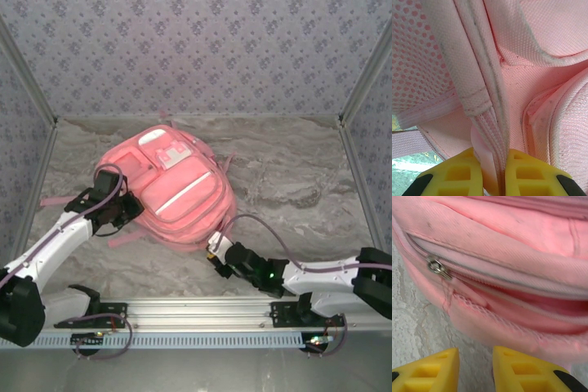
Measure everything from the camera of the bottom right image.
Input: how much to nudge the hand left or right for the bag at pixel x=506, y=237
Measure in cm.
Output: 1.4 cm to the right.
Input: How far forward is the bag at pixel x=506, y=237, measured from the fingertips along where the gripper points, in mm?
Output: 8 mm.
